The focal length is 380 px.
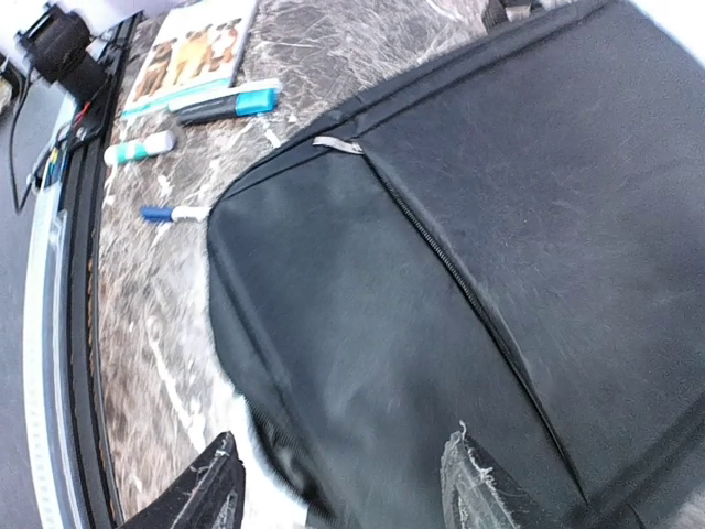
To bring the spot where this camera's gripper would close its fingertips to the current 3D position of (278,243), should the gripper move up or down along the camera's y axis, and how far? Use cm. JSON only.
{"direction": "up", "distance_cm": 6.4}

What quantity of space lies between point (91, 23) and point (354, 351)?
2.419 feet

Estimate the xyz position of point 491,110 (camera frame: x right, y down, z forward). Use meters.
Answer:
(0.094, -0.097, 0.212)

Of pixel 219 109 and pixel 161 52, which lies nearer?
pixel 219 109

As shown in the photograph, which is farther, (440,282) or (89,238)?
(89,238)

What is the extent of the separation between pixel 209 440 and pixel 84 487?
152 mm

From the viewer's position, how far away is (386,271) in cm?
19.5

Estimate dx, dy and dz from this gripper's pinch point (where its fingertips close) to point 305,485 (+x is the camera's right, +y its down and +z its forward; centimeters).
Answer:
(-2.1, 7.1, 9.2)

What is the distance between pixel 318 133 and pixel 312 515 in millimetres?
240

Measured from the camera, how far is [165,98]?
0.36 metres

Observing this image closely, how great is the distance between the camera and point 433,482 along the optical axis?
15.3 cm

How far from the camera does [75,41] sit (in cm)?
31.6

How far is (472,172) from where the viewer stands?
7.92 inches

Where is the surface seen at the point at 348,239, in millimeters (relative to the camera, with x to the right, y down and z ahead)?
(3, -14, 207)

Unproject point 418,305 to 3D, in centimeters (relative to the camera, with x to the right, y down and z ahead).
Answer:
(3.8, 2.0, 18.5)

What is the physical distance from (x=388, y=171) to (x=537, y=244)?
3.68 inches

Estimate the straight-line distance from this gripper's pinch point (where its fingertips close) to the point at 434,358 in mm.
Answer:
94

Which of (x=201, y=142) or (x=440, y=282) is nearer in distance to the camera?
(x=440, y=282)

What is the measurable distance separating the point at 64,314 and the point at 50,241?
0.10 metres

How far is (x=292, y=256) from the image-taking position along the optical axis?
208mm

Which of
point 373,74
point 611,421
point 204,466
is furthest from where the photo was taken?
point 373,74

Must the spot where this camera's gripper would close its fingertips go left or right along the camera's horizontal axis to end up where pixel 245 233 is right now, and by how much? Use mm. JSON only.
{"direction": "left", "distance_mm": 57}

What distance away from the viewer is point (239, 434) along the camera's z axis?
0.24 m

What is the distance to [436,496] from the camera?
14.9 centimetres

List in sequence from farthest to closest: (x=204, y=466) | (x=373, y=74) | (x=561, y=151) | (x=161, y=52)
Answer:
1. (x=161, y=52)
2. (x=373, y=74)
3. (x=561, y=151)
4. (x=204, y=466)

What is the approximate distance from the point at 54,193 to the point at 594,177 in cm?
53.1

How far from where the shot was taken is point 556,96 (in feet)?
0.66
